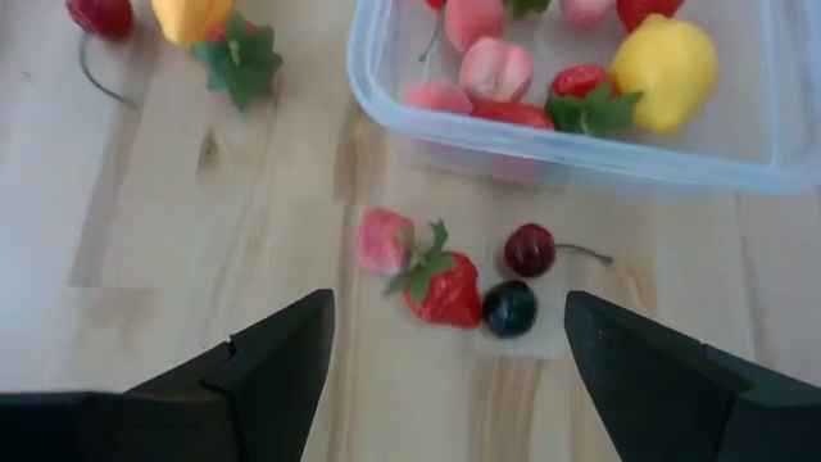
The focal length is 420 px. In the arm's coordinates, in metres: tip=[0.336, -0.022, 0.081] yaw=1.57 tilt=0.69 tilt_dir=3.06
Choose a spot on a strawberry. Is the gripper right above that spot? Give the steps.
Strawberry: at (444, 289)
Spot straight below the gripper: (427, 337)
Gap right in the image ≈ 0.004 m
Gap up in the image ≈ 0.016 m
Image right, in the arm's axes = (cos(yaw), sin(yaw)) = (cos(1.57), sin(1.57)) = (0.001, 1.000)
Image up, in the arm's axes = (-sin(yaw), cos(yaw)) = (-1.000, 0.001)
Move = gap right · image right + gap up · image up = 0.004 · (0.001, 1.000) + 0.016 · (-1.000, 0.001) = (-0.016, 0.004) m
New position = tip + move = (0.336, -0.022) + (-0.016, 0.004) = (0.320, -0.018) m
Distance to move = √((-0.016)² + 0.004²) = 0.016 m
Lined up (within 0.02 m)? 0.016 < 0.02, so yes
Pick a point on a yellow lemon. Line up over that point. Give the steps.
Yellow lemon: at (665, 71)
Spot straight below the gripper: (427, 337)
Gap right in the image ≈ 0.100 m
Gap up in the image ≈ 0.107 m
Image right, in the arm's axes = (cos(yaw), sin(yaw)) = (cos(1.57), sin(1.57)) = (0.001, 1.000)
Image up, in the arm's axes = (-sin(yaw), cos(yaw)) = (-1.000, 0.001)
Move = gap right · image right + gap up · image up = 0.100 · (0.001, 1.000) + 0.107 · (-1.000, 0.001) = (-0.107, 0.100) m
New position = tip + move = (0.336, -0.022) + (-0.107, 0.100) = (0.229, 0.078) m
Distance to move = √((-0.107)² + 0.100²) = 0.146 m
Lined up before the move (within 0.02 m)? 0.146 ≥ 0.02, so no
